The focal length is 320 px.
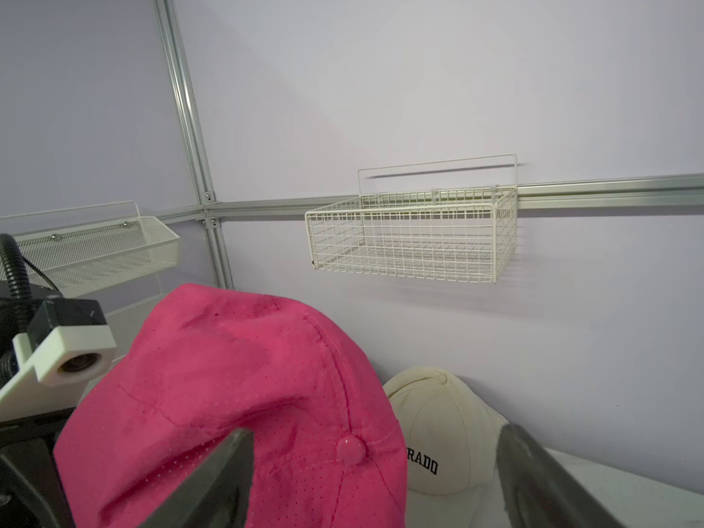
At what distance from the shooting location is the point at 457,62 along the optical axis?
44.3 cm

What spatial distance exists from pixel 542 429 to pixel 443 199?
405 millimetres

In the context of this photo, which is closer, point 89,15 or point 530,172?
point 530,172

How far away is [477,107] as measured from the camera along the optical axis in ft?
1.456

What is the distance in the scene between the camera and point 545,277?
0.460 m

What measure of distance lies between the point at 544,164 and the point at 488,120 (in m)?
0.097

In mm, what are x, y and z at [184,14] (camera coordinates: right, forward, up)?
(-372, 735, 523)

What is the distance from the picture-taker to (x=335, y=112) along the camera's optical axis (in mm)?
580

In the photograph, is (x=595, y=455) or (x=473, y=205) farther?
(x=595, y=455)

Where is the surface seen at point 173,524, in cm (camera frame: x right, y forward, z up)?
(-3.4, 6.4, -4.7)

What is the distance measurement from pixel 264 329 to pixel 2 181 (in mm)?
693

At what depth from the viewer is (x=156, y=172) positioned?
2.526ft

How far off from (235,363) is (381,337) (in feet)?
1.733

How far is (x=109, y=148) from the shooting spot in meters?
0.695

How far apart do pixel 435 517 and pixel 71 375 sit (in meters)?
0.432

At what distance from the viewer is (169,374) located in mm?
173

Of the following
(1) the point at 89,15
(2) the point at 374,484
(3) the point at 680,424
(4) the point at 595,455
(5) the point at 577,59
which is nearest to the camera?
(2) the point at 374,484

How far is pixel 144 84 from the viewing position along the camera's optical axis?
2.437 ft

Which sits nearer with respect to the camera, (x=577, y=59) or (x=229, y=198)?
(x=577, y=59)

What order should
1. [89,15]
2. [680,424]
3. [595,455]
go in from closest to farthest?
[680,424] < [595,455] < [89,15]

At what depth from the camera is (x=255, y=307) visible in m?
0.194

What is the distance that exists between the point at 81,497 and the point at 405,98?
53.7cm

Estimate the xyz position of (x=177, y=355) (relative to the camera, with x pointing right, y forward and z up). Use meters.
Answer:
(-0.092, 0.176, -0.045)
